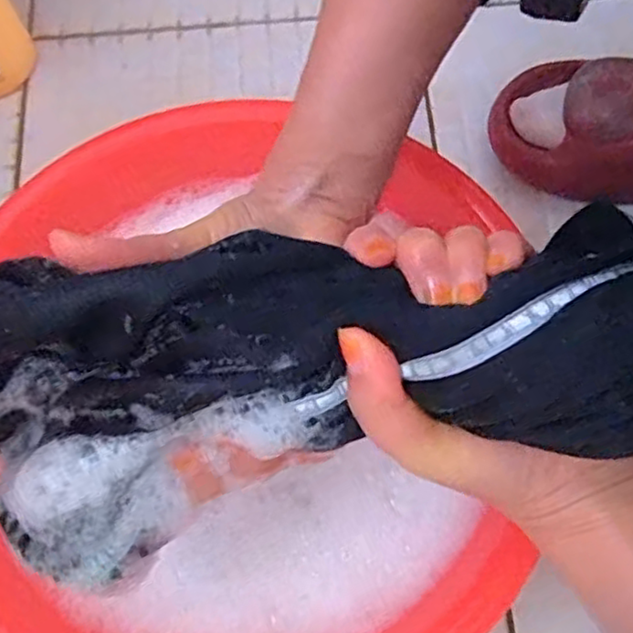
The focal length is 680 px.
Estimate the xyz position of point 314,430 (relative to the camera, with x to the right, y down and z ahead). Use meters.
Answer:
(0.000, 0.040, 0.237)

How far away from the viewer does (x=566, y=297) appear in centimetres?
20.6

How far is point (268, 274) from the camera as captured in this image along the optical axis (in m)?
0.24

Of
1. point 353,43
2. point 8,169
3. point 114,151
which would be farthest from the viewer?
point 8,169

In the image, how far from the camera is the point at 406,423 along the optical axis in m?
0.22

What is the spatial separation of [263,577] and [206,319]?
18.5 cm

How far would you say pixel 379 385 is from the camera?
8.60 inches

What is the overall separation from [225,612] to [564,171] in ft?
1.21

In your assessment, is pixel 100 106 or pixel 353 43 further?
pixel 100 106

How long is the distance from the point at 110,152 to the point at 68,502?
247 millimetres

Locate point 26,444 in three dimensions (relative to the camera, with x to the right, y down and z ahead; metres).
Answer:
(-0.123, 0.055, 0.292)

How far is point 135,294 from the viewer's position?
233 mm

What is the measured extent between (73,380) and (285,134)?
14.2cm

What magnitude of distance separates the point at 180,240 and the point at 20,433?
0.359 ft

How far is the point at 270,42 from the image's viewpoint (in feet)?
1.90

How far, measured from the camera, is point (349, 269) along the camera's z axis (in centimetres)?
23.9

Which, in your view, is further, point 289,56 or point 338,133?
point 289,56

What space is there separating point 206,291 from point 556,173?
0.34 meters

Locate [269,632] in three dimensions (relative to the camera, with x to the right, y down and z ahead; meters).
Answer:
(-0.024, 0.165, 0.346)

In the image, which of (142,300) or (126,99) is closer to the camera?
(142,300)

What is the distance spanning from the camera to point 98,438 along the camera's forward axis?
236 millimetres

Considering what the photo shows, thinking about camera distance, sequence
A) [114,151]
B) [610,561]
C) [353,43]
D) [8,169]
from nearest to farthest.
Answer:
[610,561]
[353,43]
[114,151]
[8,169]

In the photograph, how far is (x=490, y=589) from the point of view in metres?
0.32
